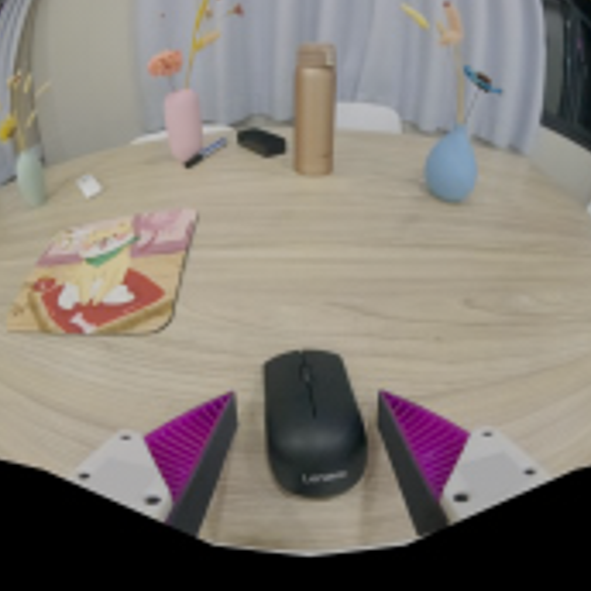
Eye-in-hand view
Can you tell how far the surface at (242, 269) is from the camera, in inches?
11.8
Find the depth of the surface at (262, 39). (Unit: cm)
75.0
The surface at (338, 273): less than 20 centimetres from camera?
No
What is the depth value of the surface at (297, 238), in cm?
33.7
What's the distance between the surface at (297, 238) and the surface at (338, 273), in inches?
2.8
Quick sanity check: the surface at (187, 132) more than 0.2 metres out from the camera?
Yes
